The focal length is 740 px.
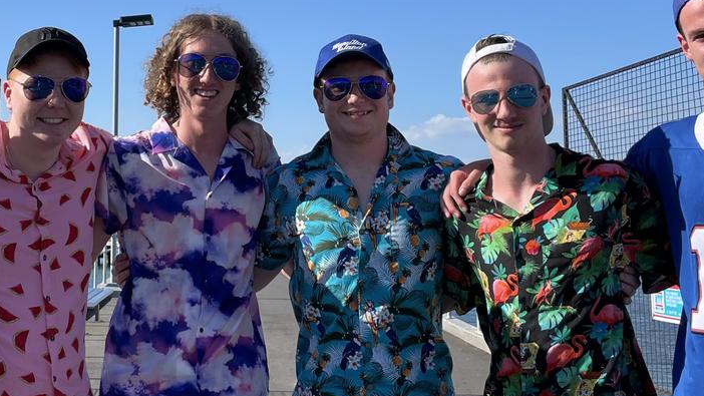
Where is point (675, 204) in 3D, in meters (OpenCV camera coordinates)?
(1.12, 0.02, 2.63)

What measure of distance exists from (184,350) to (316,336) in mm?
537

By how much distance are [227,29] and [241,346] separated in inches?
54.5

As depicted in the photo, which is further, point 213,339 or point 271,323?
point 271,323

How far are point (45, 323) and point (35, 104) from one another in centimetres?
83

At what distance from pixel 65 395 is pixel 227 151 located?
1159 millimetres

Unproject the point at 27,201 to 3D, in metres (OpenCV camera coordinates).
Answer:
(-1.24, 0.01, 2.78)

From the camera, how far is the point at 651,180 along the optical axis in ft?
9.09

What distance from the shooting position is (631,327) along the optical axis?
2.79m

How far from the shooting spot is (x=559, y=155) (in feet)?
9.19

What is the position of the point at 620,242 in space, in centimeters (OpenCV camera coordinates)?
(95, 15, 268)

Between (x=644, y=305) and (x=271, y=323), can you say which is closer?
(x=271, y=323)

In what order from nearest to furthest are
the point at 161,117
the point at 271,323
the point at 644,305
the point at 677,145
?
the point at 677,145 → the point at 161,117 → the point at 271,323 → the point at 644,305

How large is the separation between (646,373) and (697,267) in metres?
0.47

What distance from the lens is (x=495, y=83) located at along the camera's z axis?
9.00 ft

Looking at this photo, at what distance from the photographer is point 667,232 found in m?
2.74

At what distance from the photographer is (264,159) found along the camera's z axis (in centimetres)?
324

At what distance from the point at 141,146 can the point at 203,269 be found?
0.61 meters

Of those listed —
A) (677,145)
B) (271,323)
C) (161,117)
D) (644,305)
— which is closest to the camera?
(677,145)

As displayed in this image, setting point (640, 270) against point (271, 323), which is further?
point (271, 323)

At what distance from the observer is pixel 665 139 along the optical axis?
2.76 m

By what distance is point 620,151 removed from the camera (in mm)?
5775

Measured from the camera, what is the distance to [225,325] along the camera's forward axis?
9.89 ft
